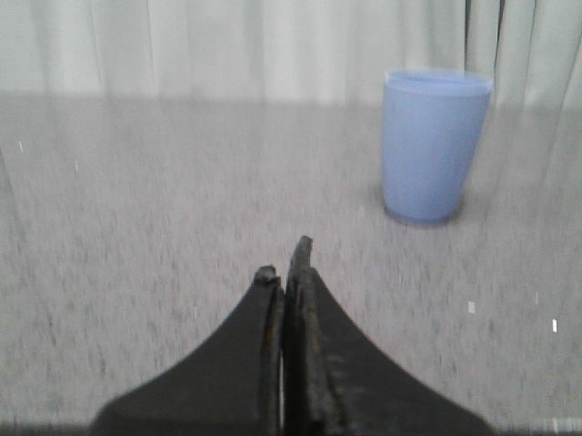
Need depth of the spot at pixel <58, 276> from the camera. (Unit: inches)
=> Around 11.1 inches
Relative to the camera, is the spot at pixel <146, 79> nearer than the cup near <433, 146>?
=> Nope
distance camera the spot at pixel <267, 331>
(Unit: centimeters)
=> Around 8.7 centimeters
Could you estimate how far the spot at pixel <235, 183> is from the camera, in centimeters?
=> Around 43.2 centimeters
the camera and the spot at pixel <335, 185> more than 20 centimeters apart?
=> Yep
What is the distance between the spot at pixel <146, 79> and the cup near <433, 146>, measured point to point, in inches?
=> Around 23.0 inches
